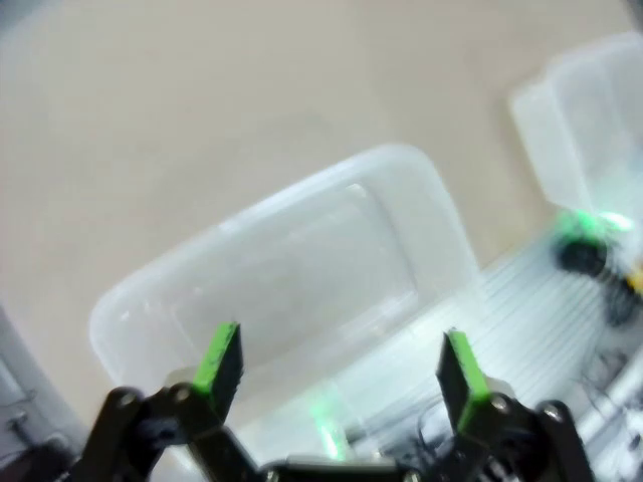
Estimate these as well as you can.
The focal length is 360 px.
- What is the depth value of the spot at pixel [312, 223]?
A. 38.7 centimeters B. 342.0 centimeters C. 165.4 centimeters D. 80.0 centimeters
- A. 38.7 centimeters
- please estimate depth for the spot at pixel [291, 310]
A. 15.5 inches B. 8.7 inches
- A. 15.5 inches
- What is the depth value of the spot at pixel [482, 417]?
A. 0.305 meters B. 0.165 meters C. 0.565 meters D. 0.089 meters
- D. 0.089 meters
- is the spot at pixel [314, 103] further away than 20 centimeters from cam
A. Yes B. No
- A. Yes
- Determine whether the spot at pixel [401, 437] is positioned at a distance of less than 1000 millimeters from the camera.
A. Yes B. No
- A. Yes
